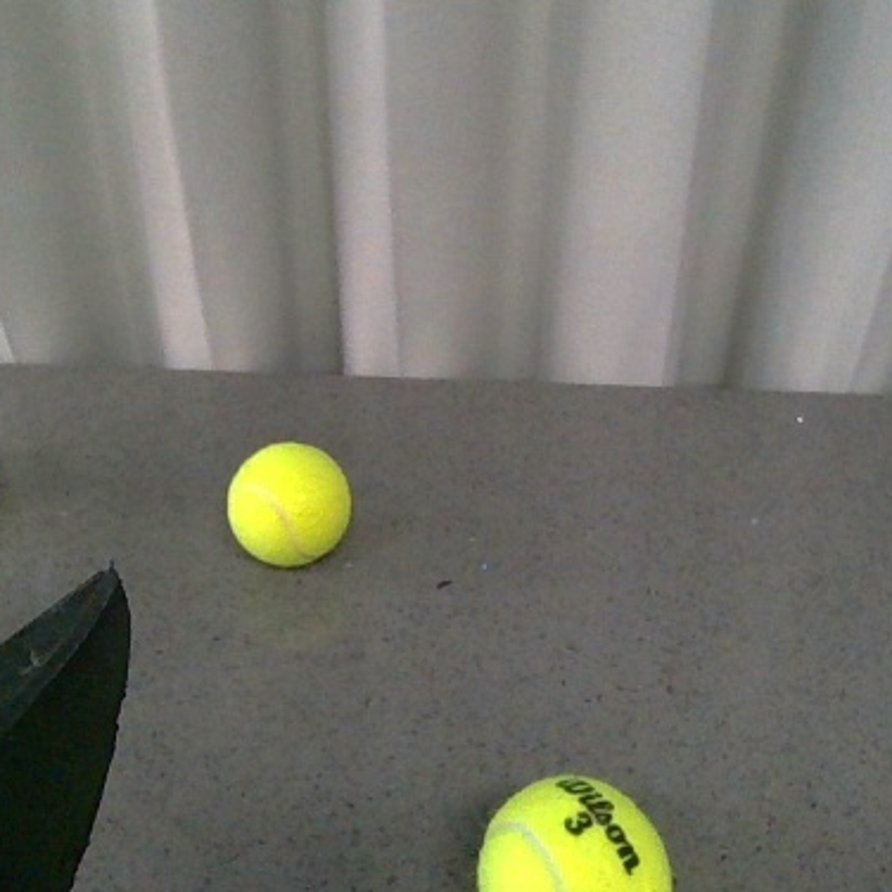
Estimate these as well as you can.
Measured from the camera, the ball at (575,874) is 307 millimetres away.
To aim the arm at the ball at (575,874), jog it 39 millimetres to the right and 220 millimetres down.
